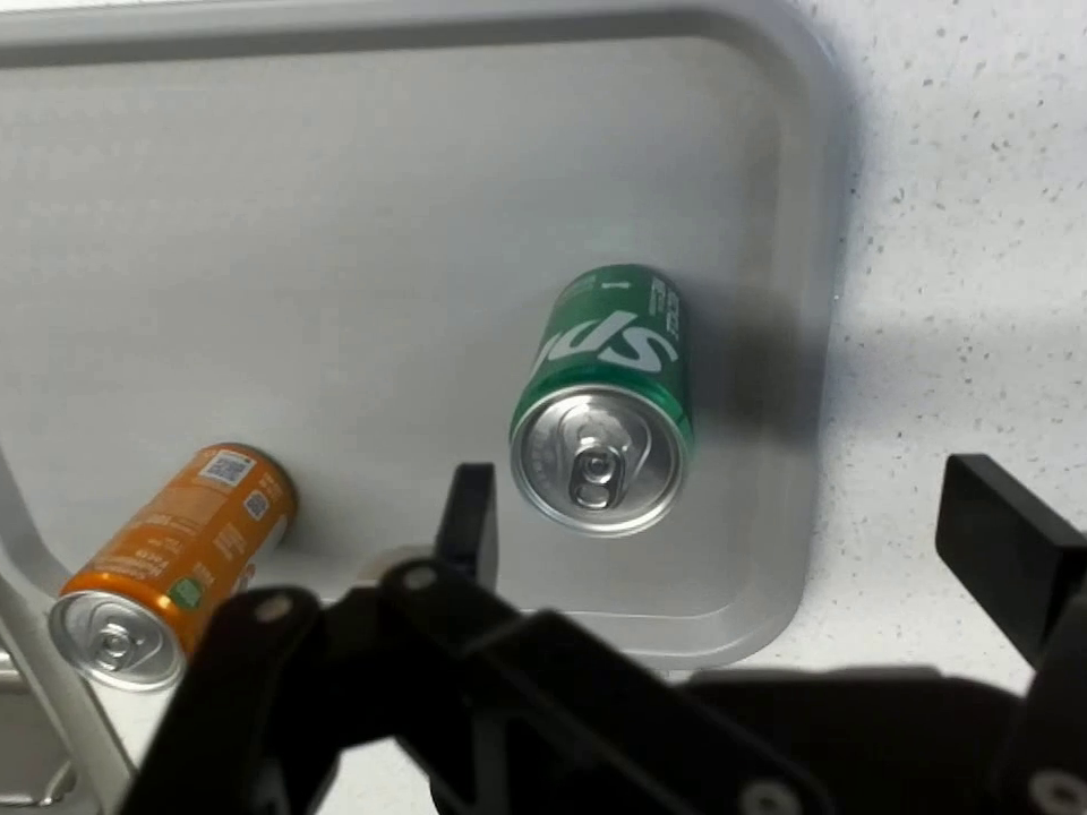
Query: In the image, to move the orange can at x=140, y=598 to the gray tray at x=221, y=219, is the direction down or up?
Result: up
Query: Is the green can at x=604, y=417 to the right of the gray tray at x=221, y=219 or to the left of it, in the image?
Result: right
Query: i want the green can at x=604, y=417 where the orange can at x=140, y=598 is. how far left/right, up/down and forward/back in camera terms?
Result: left by 17.0 cm, down by 7.0 cm and forward by 8.4 cm
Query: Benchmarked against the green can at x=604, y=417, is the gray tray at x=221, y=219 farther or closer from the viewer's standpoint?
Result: farther
